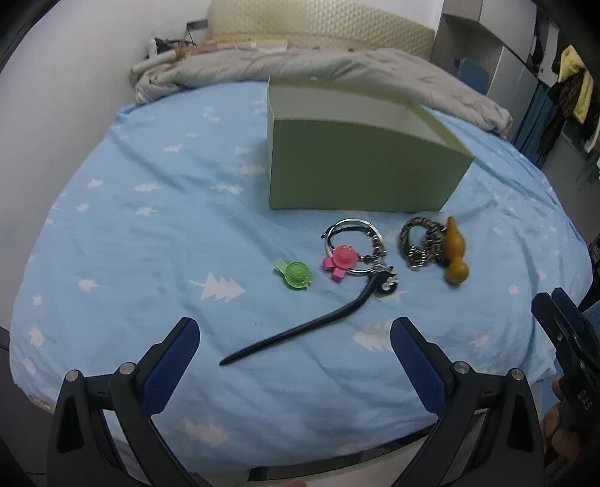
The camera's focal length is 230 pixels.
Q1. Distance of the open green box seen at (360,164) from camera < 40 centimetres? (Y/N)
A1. Y.

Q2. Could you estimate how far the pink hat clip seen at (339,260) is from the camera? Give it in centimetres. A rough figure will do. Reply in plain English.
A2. Somewhere near 22 centimetres.

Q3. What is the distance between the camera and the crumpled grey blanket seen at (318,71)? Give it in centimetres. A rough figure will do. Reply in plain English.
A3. Estimated at 58 centimetres.

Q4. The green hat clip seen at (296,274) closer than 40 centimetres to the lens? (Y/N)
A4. Y.

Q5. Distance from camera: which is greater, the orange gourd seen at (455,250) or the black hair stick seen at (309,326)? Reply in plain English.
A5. The orange gourd is deeper.

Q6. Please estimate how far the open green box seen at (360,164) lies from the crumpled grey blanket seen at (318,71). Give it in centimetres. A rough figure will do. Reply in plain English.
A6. Roughly 61 centimetres.

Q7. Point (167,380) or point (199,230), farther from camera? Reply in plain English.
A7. Farther: point (199,230)

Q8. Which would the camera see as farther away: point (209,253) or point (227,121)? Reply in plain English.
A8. Point (227,121), by depth.

